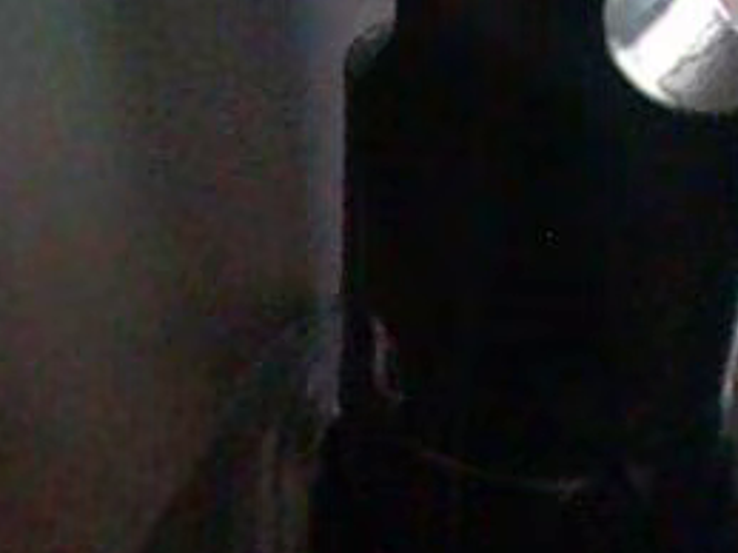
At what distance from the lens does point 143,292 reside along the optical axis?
939 millimetres

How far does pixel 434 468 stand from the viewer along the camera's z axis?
0.066 metres

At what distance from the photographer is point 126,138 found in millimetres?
870

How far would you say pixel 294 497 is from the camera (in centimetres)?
6.6

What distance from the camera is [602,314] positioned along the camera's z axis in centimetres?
5.9

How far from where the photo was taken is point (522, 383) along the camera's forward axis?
0.062 metres
